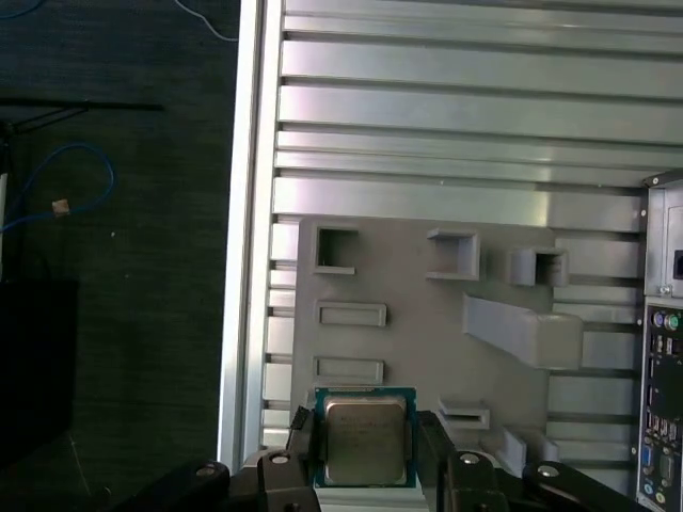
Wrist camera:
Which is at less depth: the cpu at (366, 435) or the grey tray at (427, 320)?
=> The cpu
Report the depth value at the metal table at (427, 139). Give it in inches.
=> 14.4 in
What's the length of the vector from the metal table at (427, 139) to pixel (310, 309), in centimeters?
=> 17.8 cm
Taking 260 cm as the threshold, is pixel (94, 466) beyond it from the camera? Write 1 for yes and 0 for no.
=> 0
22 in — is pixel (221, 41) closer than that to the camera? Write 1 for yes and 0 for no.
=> 0
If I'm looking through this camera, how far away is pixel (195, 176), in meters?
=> 1.222 m
